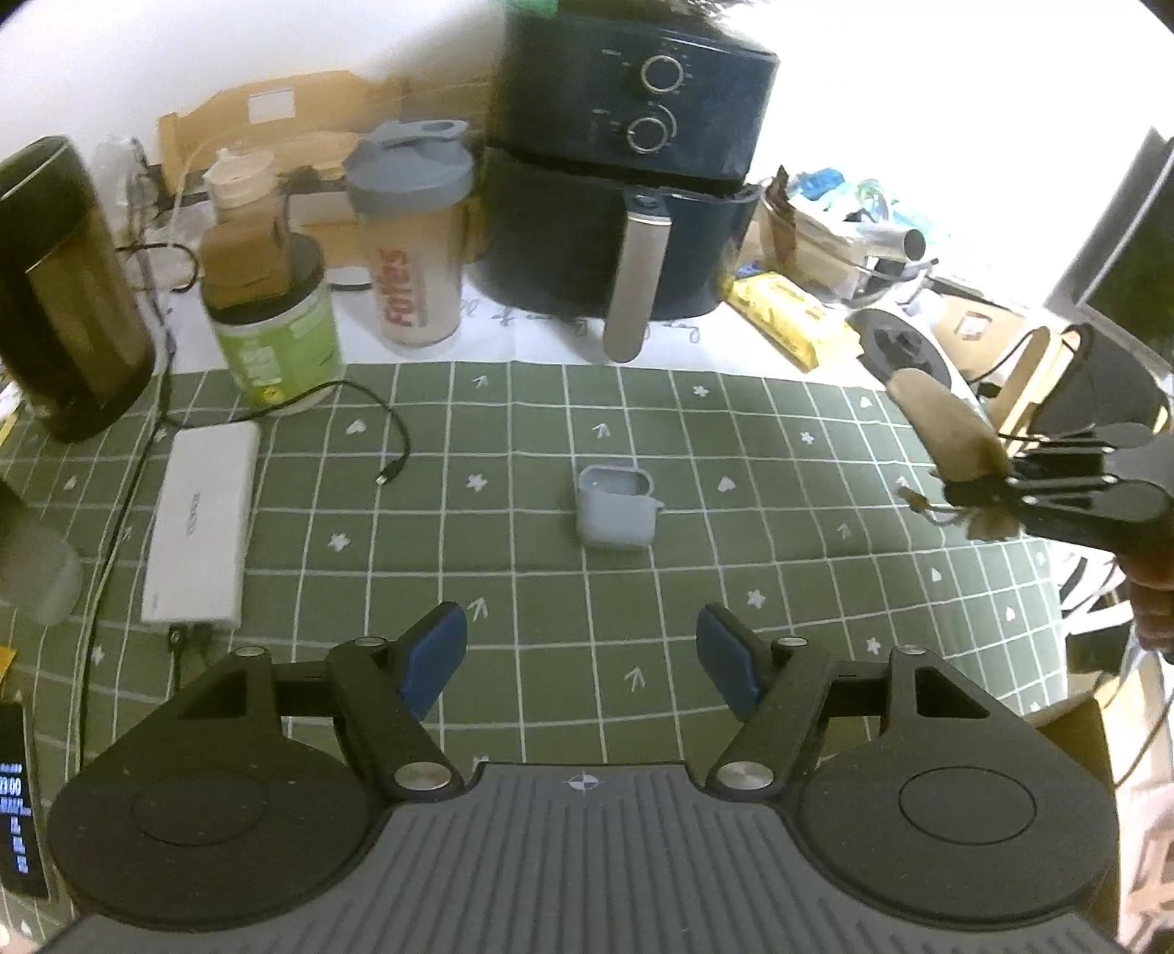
What is the true 3D distance from the green-labelled jar near [282, 338] to the dark air fryer near [632, 169]? [cm]
=> 30.4
I'm wondering how far the white power bank near [202, 525] is from the shaker bottle near [415, 243]. [cm]
=> 25.2
The grey silicone earbud case — how wide is it in reality? [cm]
=> 6.0
What is the distance between the camera and the green-labelled jar? [cm]
=> 34.0
